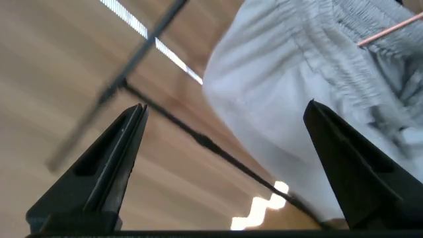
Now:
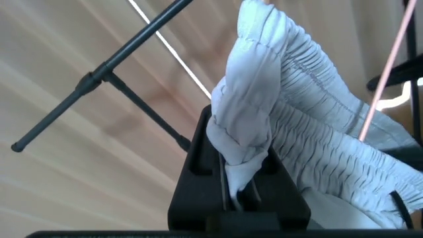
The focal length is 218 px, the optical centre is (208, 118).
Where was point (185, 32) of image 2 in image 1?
[183, 39]
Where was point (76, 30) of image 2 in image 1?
[85, 55]
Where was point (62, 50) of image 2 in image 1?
[75, 77]
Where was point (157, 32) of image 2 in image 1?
[157, 41]
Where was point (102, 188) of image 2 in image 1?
[130, 206]
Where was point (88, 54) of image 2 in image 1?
[98, 76]
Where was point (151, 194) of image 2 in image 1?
[178, 205]
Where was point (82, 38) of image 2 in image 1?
[92, 62]
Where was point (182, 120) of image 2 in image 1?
[195, 125]
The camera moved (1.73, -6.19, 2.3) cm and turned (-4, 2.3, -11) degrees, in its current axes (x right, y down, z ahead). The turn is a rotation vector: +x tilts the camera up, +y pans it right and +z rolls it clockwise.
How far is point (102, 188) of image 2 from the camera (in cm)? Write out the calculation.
Match in image 1: (130, 206)
Lens distortion: small
Without the rotation = (130, 206) rotated by (4, -2.3, 11) degrees = (108, 173)
Parallax in y = 173 - 188 = -15 px
Pixels from centre = 173 - 118 = 55 px
Depth = (focal length × move down - pixels from centre × move ahead) / parallax = (218 × (-6.19) - 55 × 2.3) / (-15) = (-1349.42 - 126.5) / (-15) = -1475.92 / (-15) = 98.4 cm
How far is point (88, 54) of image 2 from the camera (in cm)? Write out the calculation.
Match in image 1: (98, 76)
Lens distortion: small
Without the rotation = (98, 76) rotated by (4, -2.3, 11) degrees = (97, 37)
Parallax in y = 37 - 54 = -17 px
Pixels from centre = 37 - 118 = -81 px
Depth = (focal length × move down - pixels from centre × move ahead) / parallax = (218 × (-6.19) - (-81) × 2.3) / (-17) = (-1349.42 - (-186.3)) / (-17) = -1163.12 / (-17) = 68.4 cm
